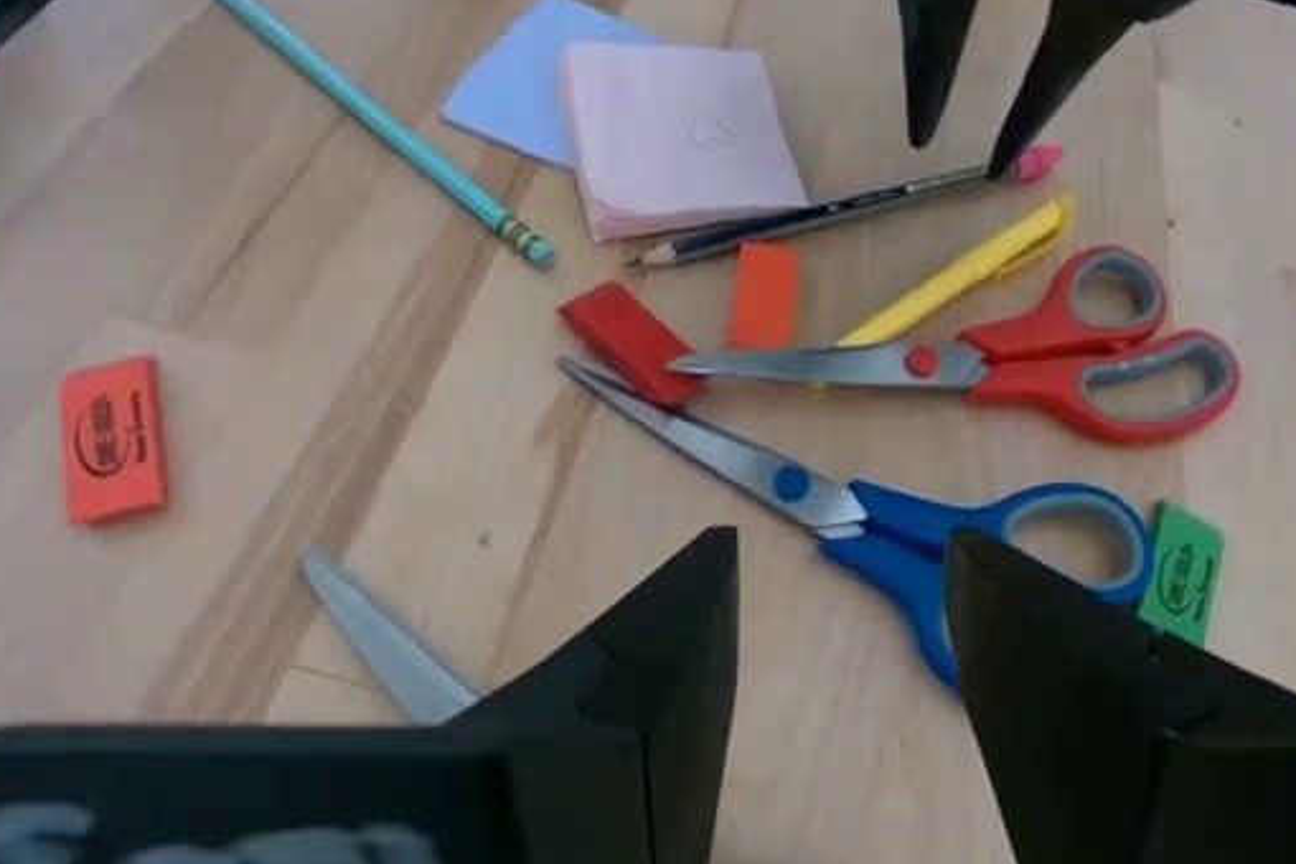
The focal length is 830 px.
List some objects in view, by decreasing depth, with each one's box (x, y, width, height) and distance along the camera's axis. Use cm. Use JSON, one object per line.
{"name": "black pencil", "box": [628, 145, 434, 122], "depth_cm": 32.0}
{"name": "yellow pen", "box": [836, 193, 241, 155], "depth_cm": 29.5}
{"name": "pink sticky note pad", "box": [562, 43, 246, 198], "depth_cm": 28.6}
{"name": "red plastic object", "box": [955, 246, 211, 115], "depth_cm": 27.4}
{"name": "red scissors", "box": [671, 246, 569, 199], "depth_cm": 27.2}
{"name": "orange eraser", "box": [727, 241, 73, 107], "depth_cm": 27.0}
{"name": "red eraser", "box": [559, 282, 145, 125], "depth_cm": 25.1}
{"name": "green eraser", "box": [1138, 501, 87, 144], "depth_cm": 23.6}
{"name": "blue scissors", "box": [559, 358, 595, 333], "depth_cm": 23.3}
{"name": "orange eraser", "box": [61, 356, 107, 167], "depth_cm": 21.1}

